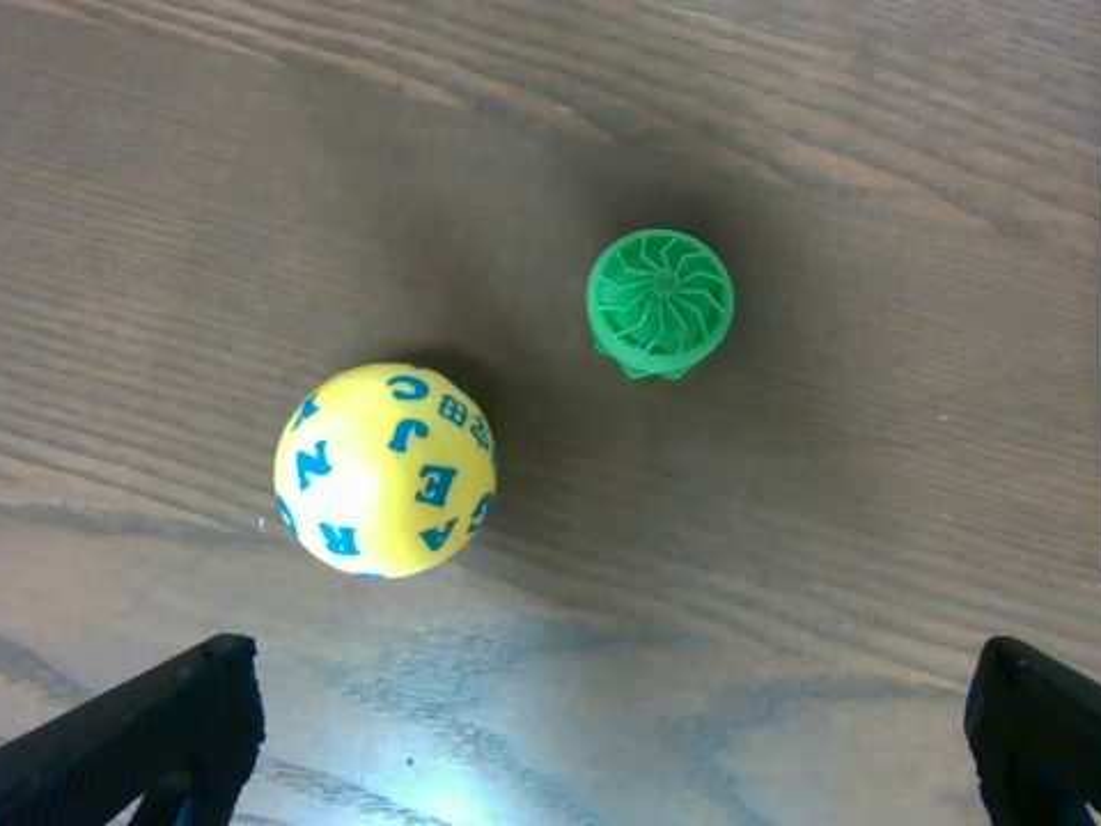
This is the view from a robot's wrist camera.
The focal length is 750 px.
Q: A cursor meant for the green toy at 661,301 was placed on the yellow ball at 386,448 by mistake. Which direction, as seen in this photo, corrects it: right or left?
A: Right
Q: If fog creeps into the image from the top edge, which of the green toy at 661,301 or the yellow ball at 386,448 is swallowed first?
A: The green toy
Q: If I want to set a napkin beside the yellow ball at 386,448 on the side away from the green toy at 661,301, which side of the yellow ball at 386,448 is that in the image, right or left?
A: Left
